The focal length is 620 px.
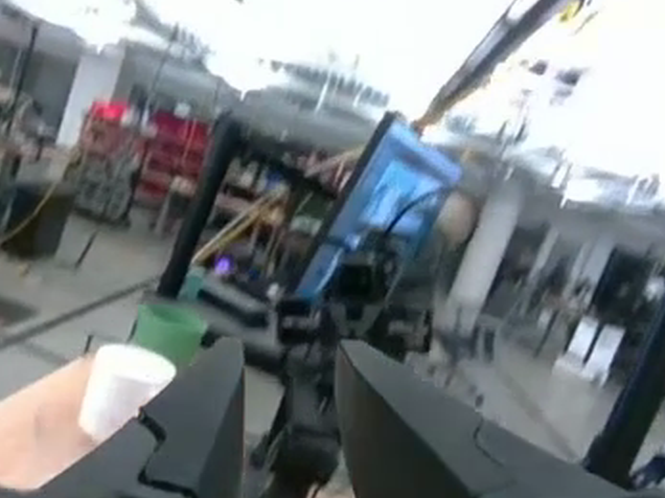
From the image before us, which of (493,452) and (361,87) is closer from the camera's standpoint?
(493,452)

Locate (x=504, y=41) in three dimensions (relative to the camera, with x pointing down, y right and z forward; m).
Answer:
(-1.246, 1.011, 3.928)

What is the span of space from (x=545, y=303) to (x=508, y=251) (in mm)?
485

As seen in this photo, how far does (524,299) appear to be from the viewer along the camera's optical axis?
5.036m

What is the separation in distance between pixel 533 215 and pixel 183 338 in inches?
180.51

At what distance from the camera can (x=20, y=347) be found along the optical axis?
2.683 meters

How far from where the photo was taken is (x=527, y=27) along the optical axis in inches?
141.02

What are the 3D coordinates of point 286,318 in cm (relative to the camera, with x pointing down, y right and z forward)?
(13.5, -9.2, 119.6)

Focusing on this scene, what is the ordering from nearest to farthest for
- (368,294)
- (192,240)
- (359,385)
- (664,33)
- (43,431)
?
(359,385) → (43,431) → (368,294) → (192,240) → (664,33)

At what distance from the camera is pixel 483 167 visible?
16.215 ft

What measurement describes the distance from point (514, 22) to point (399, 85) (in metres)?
1.413

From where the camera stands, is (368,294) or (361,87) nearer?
(368,294)

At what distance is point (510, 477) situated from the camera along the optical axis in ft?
0.209

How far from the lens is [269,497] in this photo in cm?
91.1

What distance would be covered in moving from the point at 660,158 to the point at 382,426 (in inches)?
210.88

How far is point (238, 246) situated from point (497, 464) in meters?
1.570

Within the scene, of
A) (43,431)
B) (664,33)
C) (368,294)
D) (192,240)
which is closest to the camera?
(43,431)

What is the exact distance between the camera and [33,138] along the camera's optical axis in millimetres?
4406

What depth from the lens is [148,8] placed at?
478.8cm

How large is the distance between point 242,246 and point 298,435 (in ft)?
2.673

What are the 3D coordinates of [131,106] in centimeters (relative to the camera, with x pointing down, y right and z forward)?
(-115.8, -163.3, 485.5)

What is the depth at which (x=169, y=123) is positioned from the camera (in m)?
4.897
